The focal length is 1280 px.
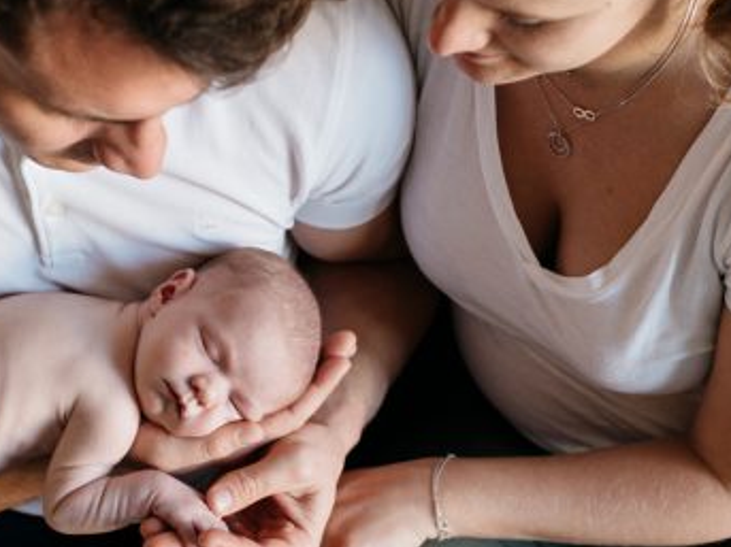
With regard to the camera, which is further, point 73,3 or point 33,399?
point 33,399

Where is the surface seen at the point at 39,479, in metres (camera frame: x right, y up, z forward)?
(-0.31, -0.20, 1.19)

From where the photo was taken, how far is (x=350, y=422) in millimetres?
1284

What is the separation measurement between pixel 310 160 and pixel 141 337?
225 mm

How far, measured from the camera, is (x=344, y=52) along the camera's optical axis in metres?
1.15

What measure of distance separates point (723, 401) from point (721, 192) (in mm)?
208

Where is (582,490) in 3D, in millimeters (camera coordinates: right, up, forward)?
(206, -209, 1267)

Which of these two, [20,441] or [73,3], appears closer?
[73,3]

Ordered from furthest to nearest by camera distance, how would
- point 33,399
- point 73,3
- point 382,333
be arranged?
1. point 382,333
2. point 33,399
3. point 73,3

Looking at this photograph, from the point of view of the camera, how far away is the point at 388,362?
1.35 m

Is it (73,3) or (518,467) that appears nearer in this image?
(73,3)

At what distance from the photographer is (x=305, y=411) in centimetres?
115

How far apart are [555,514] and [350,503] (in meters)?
0.20

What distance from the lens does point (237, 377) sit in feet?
3.63

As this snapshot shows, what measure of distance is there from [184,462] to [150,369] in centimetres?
10

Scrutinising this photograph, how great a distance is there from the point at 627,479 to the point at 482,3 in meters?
0.53

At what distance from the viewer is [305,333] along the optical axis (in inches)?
44.9

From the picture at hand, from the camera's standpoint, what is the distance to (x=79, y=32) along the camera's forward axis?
821 millimetres

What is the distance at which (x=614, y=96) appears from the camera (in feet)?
3.74

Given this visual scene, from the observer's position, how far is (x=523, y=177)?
1209 mm

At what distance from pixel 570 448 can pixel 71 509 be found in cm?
55

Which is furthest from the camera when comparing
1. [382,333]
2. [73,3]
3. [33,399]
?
[382,333]

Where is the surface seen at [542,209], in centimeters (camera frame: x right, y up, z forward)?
(16, 6, 121)
